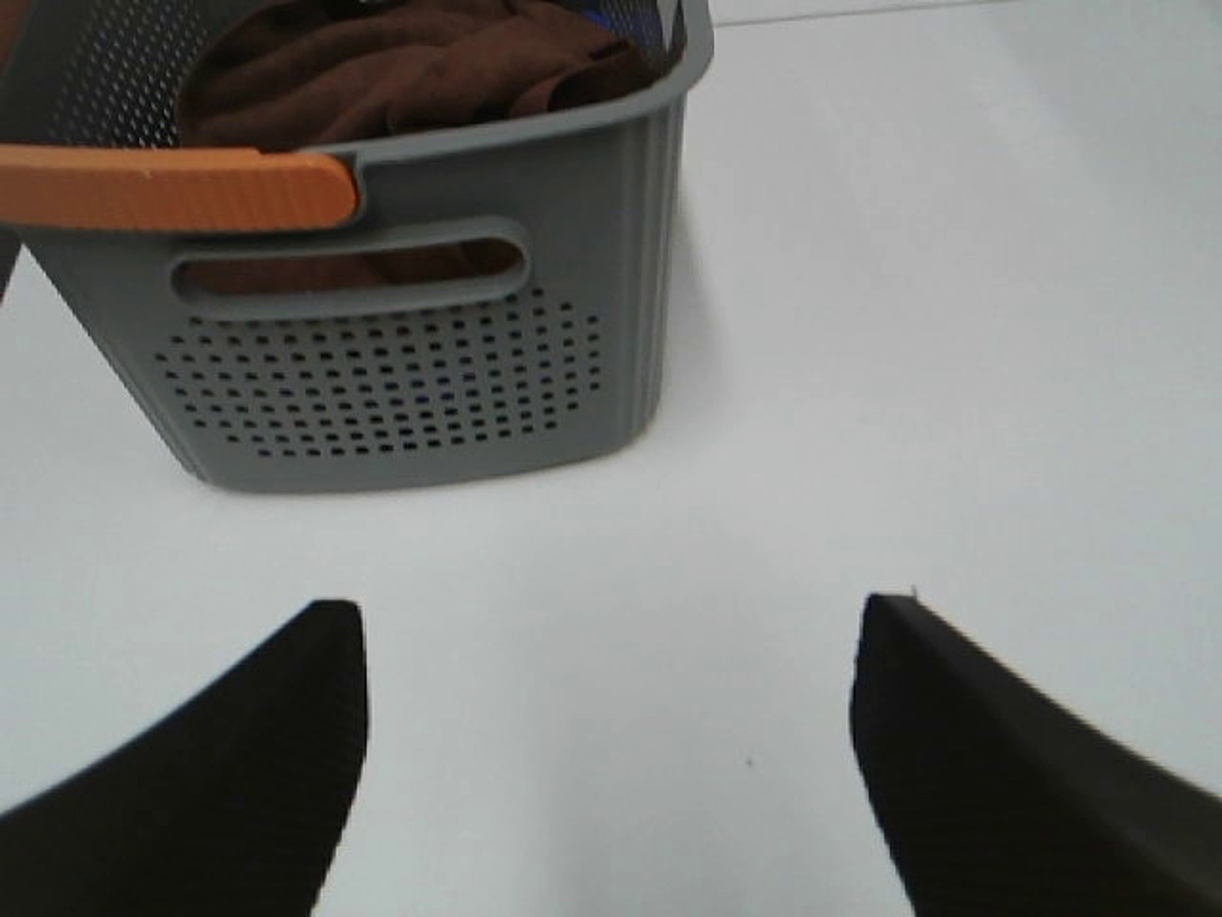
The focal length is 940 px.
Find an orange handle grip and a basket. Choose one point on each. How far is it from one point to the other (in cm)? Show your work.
Orange handle grip: pixel (174, 188), depth ≈ 28.4 cm
Basket: pixel (422, 365), depth ≈ 36.9 cm
Difference in the image plane ≈ 7.5 cm
Depth difference = 36.9 − 28.4 = 8.5 cm
Total distance = √(difference in the image plane² + depth difference²) = √(7.5² + 8.5²) = 11.3 cm
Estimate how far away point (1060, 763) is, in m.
0.080
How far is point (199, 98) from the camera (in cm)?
43.5
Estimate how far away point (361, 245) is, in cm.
31.0
